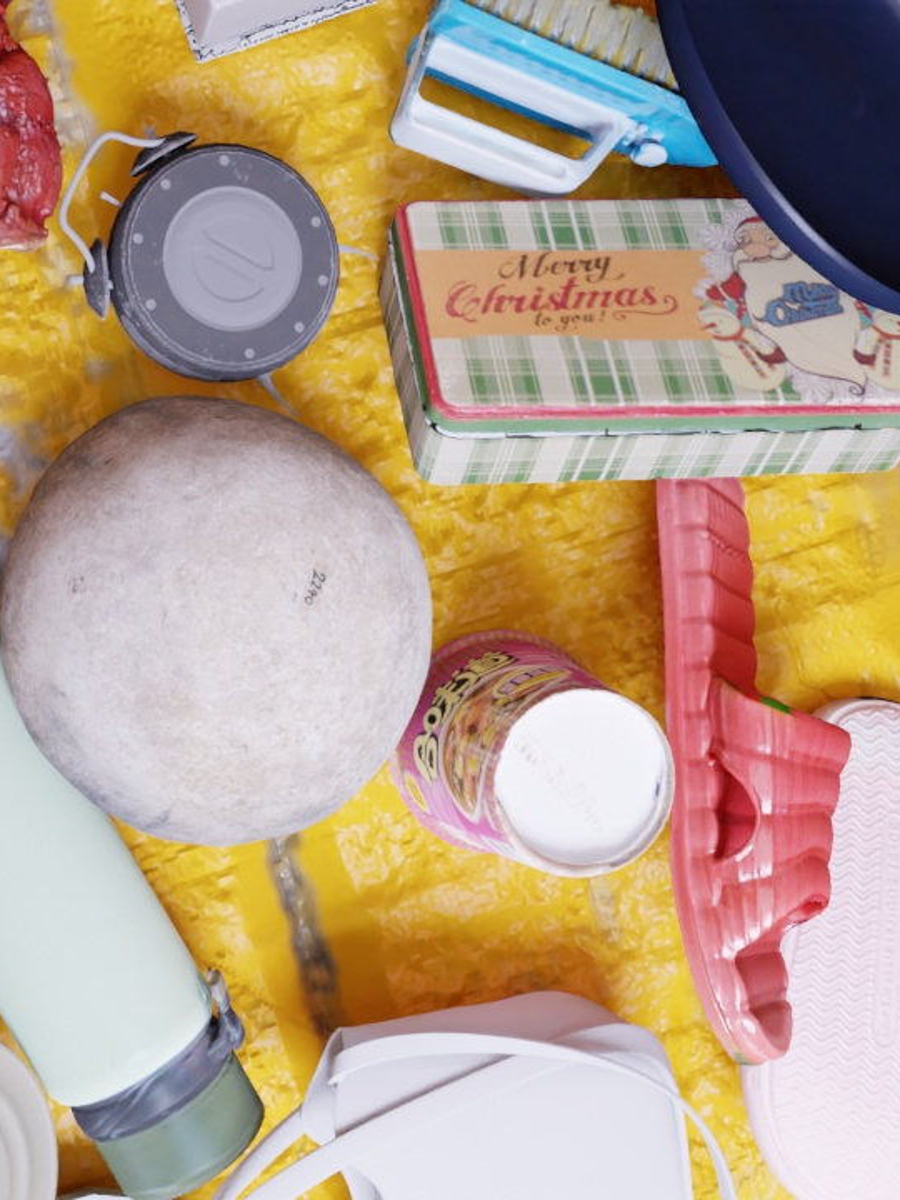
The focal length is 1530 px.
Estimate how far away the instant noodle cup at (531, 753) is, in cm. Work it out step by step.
Opposite edges: (414, 710), (669, 814)
Actual span across the view ≈ 10.9 cm
Apparent span = √((669 - 414)² + (814 - 710)²) = 275 px
Depth = focal length × actual span / apparent span = 1530 × 10.9 / 275 = 60.6 cm
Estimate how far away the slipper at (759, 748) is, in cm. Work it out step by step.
Opposite edges: (733, 478), (755, 1064)
Actual span across the view ≈ 23.1 cm
Apparent span = √((755 - 733)² + (1064 - 478)²) = 586 px
Depth = focal length × actual span / apparent span = 1530 × 23.1 / 586 = 60.3 cm
